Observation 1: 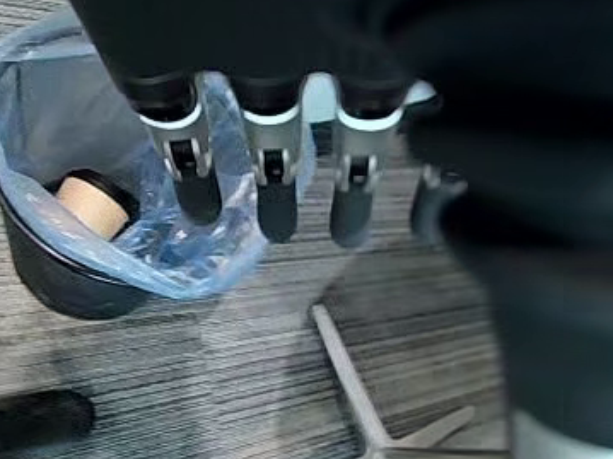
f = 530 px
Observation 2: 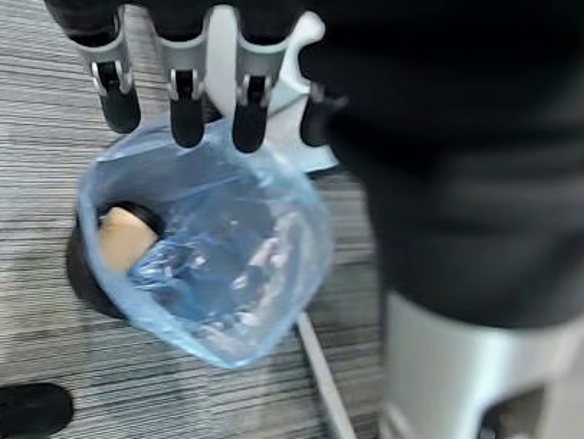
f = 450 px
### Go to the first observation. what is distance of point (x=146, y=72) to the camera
0.095 m

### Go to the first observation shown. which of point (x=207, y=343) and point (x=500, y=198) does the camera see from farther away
point (x=207, y=343)

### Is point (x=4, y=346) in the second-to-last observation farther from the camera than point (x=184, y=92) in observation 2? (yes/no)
yes

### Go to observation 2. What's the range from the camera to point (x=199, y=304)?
0.567 m

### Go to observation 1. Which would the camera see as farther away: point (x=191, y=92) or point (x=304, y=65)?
point (x=191, y=92)

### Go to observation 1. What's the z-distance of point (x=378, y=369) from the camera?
0.726 m

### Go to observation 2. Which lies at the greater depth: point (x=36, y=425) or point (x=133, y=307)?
point (x=36, y=425)

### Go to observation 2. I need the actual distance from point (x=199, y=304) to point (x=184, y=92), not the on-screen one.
0.434 m

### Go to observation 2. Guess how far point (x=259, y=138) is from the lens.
0.198 m

